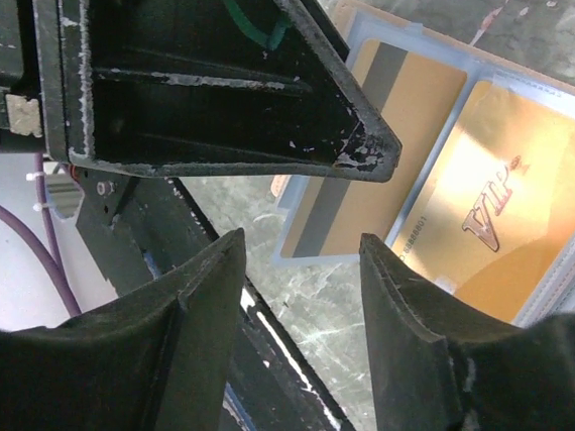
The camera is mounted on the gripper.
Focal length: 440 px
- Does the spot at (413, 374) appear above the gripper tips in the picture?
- no
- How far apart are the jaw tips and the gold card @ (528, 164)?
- 81 mm
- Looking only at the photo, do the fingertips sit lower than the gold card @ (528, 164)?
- yes
